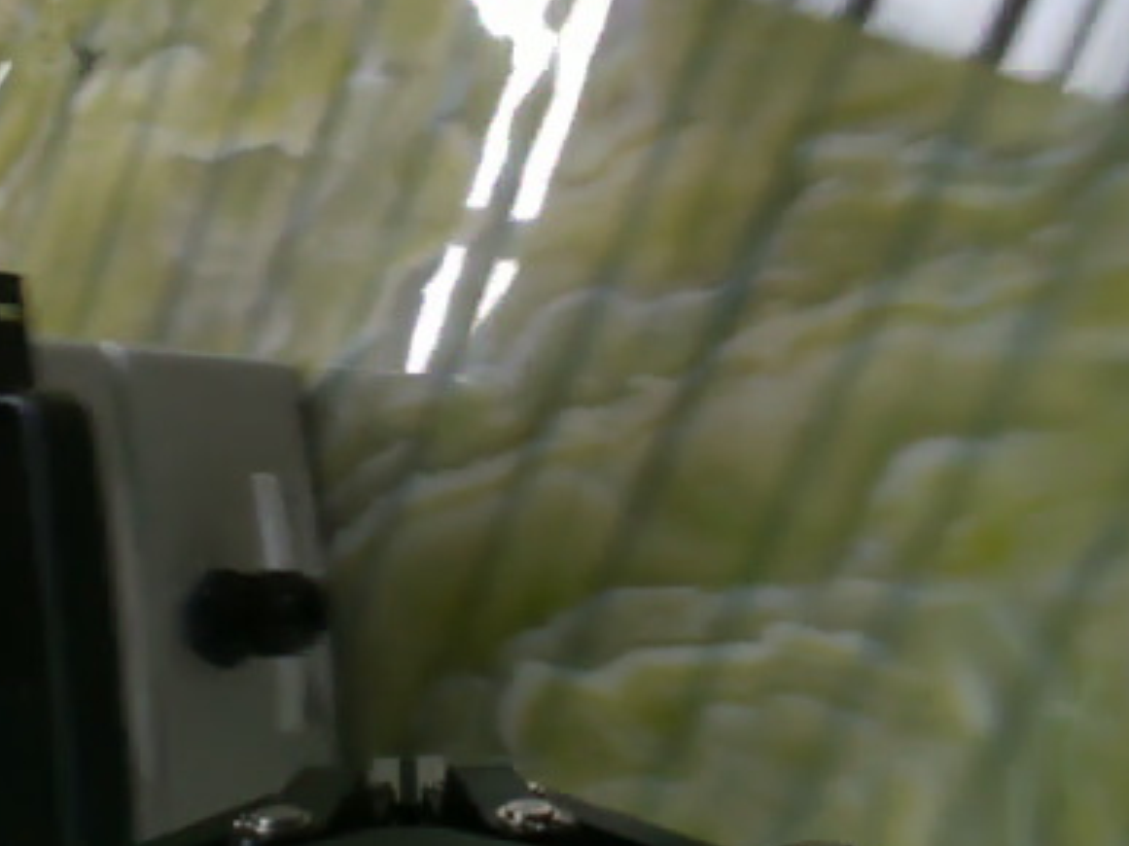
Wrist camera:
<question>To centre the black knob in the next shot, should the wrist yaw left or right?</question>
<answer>left</answer>
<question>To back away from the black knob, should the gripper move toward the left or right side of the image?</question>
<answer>right</answer>
